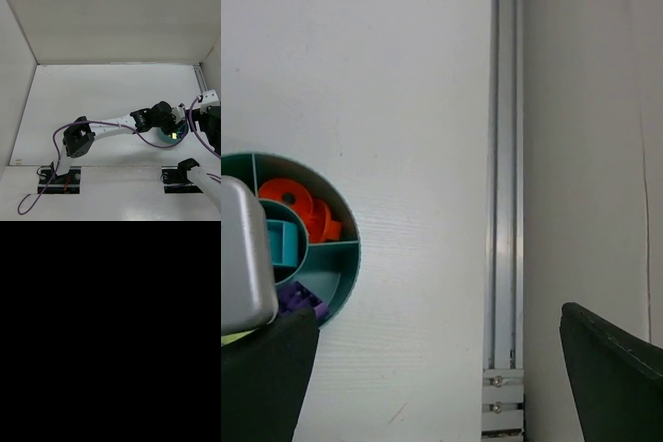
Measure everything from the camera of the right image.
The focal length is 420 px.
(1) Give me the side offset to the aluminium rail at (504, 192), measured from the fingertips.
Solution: right by 2.8 in
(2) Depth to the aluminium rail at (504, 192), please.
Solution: 20.9 in
